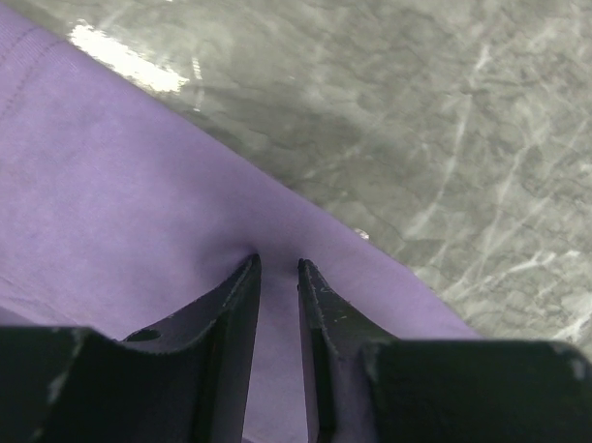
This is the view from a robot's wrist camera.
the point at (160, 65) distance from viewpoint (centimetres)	13
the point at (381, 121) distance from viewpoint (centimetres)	15
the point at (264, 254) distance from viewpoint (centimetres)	16
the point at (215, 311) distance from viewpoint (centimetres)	9
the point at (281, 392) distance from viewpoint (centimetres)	18
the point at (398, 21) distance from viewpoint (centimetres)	14
